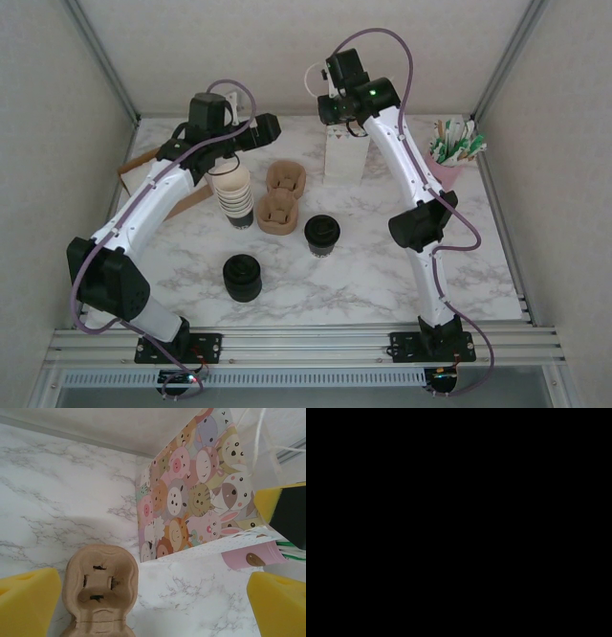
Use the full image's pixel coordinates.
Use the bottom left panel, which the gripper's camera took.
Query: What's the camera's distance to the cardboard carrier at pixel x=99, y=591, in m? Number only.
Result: 0.303
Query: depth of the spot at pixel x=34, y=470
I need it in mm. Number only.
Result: 350
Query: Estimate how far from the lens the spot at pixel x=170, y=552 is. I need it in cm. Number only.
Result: 32.6
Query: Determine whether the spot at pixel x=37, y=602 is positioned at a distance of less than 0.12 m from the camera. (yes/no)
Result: Yes
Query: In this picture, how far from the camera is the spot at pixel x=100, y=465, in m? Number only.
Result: 0.433
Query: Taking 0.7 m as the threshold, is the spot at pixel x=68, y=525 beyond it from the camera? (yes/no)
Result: No
